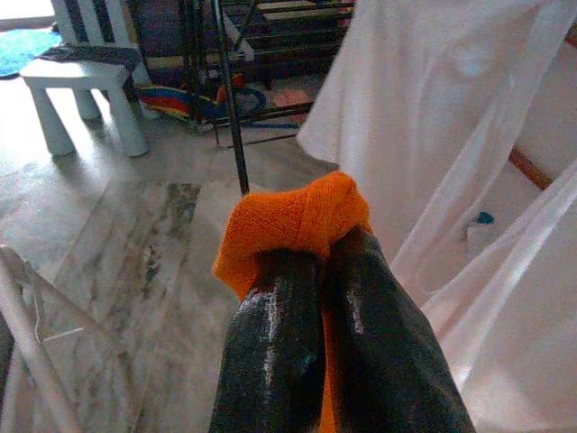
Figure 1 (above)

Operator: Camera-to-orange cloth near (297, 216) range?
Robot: 7.2 centimetres
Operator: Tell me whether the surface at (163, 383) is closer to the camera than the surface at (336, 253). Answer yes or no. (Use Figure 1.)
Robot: no
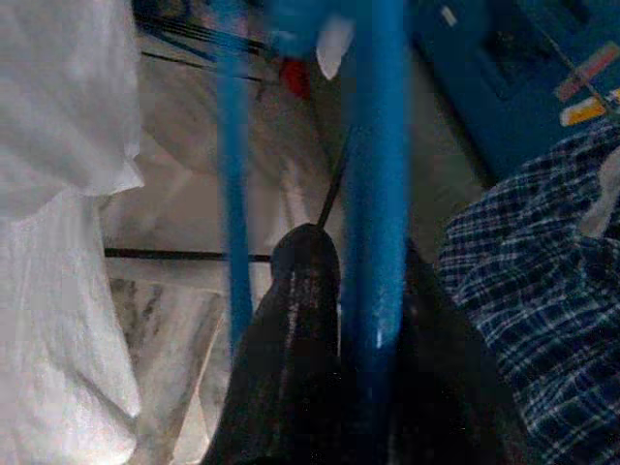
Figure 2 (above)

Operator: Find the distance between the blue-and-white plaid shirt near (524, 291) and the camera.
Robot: 31.2 centimetres
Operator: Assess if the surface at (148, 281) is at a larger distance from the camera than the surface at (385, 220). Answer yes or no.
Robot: yes
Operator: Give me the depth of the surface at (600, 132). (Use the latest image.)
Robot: 36.3 centimetres
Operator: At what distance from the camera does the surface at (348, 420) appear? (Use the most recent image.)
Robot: 6.1 centimetres
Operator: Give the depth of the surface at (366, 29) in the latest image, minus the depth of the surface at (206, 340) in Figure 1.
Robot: -70.2 centimetres
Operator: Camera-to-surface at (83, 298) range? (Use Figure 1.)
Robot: 81.7 centimetres
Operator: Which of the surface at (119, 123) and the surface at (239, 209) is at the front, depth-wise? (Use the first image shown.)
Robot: the surface at (239, 209)
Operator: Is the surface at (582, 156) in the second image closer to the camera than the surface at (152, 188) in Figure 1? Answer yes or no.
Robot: yes
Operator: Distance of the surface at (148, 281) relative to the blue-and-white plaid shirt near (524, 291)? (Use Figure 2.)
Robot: 63.6 centimetres
